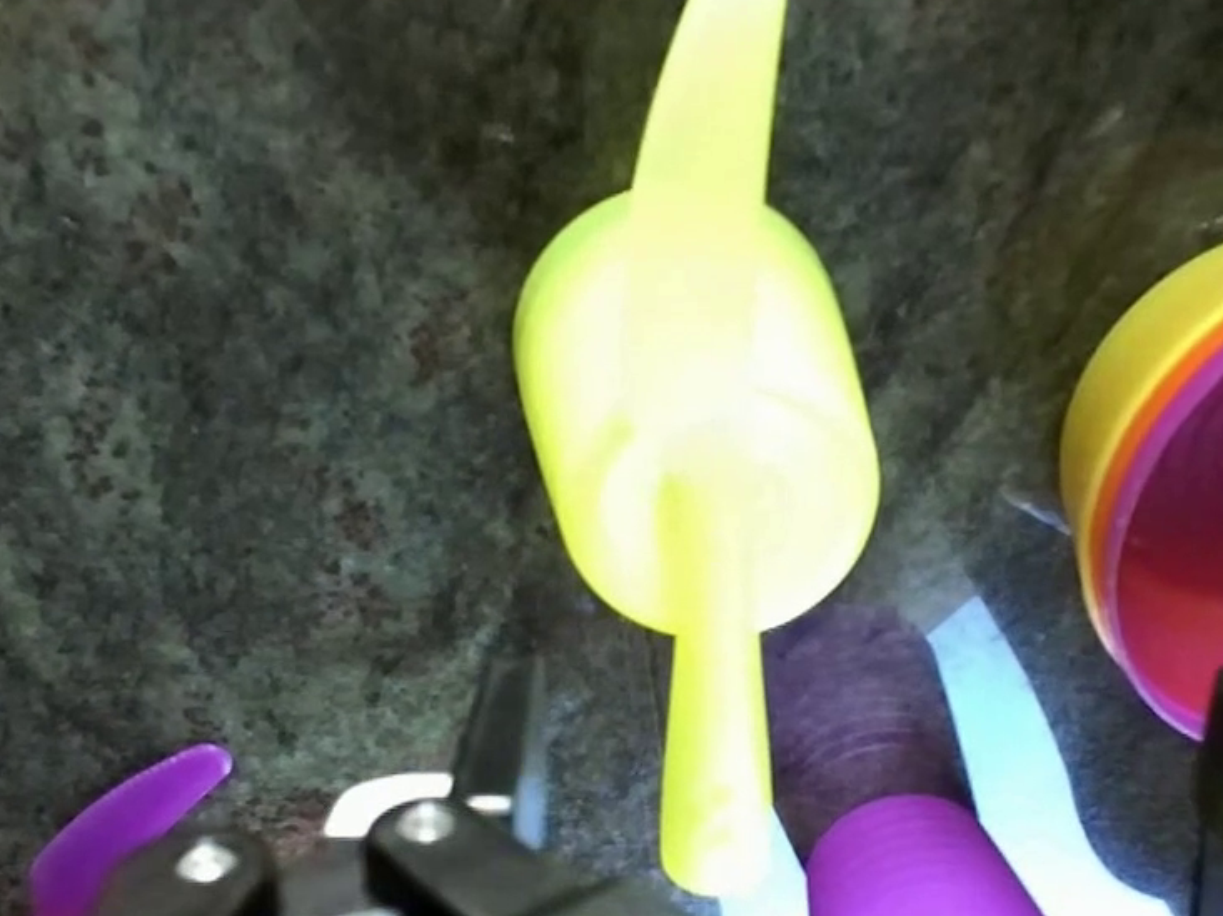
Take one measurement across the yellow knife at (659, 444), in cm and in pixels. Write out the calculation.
True span ≈ 6.0 cm
Opposite edges: (539, 467), (866, 407)
Span in pixels = sqrt((866 - 539)^2 + (467 - 407)^2) = 332 px
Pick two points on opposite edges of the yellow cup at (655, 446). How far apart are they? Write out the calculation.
True span ≈ 6.0 cm
Opposite edges: (540, 468), (866, 407)
Span in pixels = sqrt((866 - 540)^2 + (468 - 407)^2) = 332 px
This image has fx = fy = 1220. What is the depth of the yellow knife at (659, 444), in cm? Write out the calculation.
Depth = focal length * true span / span in pixels = 1220 * 6.0 / 332 = 22.0 cm
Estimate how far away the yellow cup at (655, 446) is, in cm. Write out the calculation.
Depth = focal length * true span / span in pixels = 1220 * 6.0 / 332 = 22.0 cm
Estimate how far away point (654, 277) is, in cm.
19.1
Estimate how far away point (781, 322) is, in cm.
21.1
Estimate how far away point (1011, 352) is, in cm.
29.1
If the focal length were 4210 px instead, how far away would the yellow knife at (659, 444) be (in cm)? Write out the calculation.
Depth = focal length * true span / span in pixels = 4210 * 6.0 / 332 = 76.1 cm
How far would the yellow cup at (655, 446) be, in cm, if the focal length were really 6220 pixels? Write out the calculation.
Depth = focal length * true span / span in pixels = 6220 * 6.0 / 332 = 112.4 cm
